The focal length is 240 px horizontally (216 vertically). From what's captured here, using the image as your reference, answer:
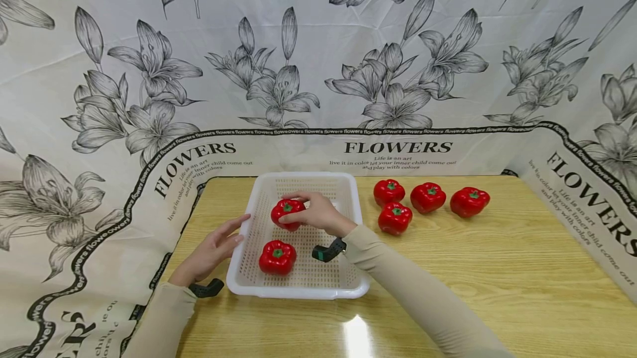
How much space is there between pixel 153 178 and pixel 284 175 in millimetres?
318

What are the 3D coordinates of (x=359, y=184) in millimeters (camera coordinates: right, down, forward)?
(162, 18, 761)

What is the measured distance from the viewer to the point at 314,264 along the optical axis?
0.56 meters

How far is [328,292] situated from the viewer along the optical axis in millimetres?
419

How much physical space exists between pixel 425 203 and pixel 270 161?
1.513ft

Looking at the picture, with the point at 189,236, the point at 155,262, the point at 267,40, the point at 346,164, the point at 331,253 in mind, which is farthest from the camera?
the point at 346,164

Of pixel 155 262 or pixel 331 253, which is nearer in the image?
pixel 331 253

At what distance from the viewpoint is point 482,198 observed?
0.59m

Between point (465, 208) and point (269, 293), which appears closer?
point (269, 293)

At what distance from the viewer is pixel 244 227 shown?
532 mm

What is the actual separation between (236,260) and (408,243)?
1.369 ft

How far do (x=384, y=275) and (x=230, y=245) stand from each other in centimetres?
30.2

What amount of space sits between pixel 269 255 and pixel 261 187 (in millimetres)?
213

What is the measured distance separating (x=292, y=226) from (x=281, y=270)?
106mm

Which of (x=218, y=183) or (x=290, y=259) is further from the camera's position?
(x=218, y=183)

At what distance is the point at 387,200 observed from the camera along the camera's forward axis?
62.2 centimetres

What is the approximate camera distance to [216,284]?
471 millimetres

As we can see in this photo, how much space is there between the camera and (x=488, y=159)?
711 millimetres

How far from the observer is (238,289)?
17.00 inches

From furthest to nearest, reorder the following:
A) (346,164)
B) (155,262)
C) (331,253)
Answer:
1. (346,164)
2. (155,262)
3. (331,253)

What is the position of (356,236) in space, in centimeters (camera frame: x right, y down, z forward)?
(8.0, 10.7, 40.4)

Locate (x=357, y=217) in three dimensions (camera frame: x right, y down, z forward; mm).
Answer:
(111, 96, 544)

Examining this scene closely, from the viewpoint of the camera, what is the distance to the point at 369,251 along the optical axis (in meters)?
0.40
